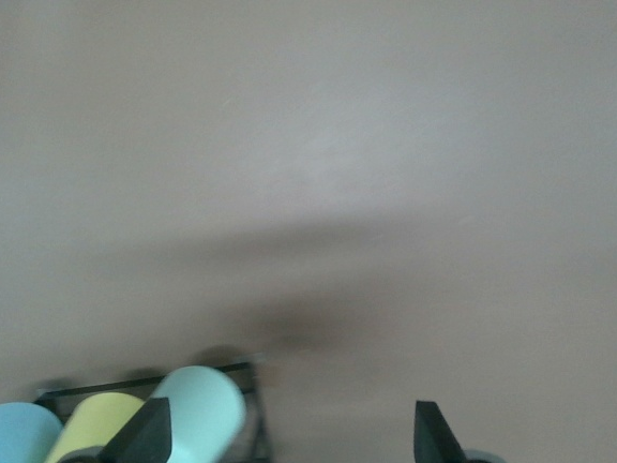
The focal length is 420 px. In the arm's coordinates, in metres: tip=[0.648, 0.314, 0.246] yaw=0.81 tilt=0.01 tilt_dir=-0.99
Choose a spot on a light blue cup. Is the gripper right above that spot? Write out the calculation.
Light blue cup: at (17, 431)
Where the gripper would land: (311, 287)
Offset right in the picture ≈ -0.239 m
Offset up in the picture ≈ -0.100 m
Picture right, in the arm's axes = (cos(yaw), sin(yaw)) = (cos(0.81), sin(0.81)) = (0.689, 0.724)
Picture up, in the arm's axes = (-sin(yaw), cos(yaw)) = (-0.724, 0.689)
Move = offset right × picture right + offset up × picture up = -0.239 × (0.689, 0.724) + (-0.100) × (-0.724, 0.689) = (-0.092, -0.242) m
Target = tip + move = (0.648, 0.314) + (-0.092, -0.242) = (0.556, 0.072) m
Distance to move = √((-0.092)² + (-0.242)²) = 0.259 m
Lined up (within 0.02 m)? 0.259 ≥ 0.02, so no
